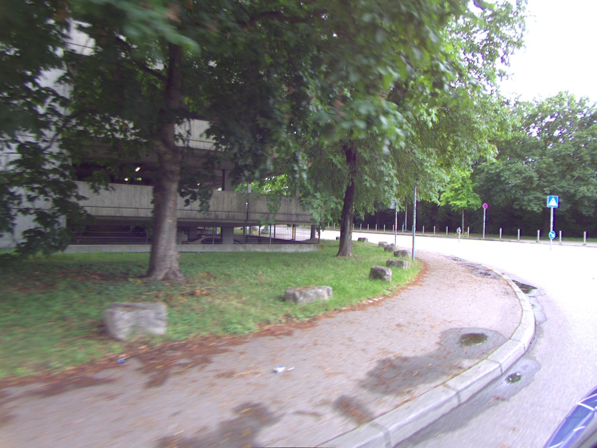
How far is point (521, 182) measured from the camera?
3157 centimetres

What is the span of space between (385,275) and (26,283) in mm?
6698

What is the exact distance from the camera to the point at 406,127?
314 centimetres

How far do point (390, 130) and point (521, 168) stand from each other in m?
33.8

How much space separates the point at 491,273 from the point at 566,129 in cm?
2915

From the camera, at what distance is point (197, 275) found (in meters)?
7.31

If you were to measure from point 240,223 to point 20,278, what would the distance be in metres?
12.7

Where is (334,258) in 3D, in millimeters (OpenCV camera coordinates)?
(1151, 1064, 11895)

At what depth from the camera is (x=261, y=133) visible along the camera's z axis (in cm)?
599

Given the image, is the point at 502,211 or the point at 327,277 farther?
the point at 502,211

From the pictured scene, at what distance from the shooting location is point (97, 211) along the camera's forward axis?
13.7 m

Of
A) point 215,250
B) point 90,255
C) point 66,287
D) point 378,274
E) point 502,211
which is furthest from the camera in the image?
point 502,211

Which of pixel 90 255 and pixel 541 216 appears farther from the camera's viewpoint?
pixel 541 216

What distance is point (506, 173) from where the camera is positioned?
32679 mm

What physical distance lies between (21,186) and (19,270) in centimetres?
265

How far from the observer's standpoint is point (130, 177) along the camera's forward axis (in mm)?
9599

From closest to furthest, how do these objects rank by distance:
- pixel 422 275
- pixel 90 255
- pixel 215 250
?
pixel 422 275
pixel 90 255
pixel 215 250

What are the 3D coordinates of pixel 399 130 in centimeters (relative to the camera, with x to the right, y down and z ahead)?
(87, -78, 320)

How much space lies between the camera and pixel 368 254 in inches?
547

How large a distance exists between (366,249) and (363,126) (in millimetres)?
14526

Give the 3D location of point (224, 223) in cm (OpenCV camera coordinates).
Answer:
(-375, -2, 1874)

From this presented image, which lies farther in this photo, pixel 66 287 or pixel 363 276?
pixel 363 276

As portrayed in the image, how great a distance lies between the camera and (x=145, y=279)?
6.51 meters
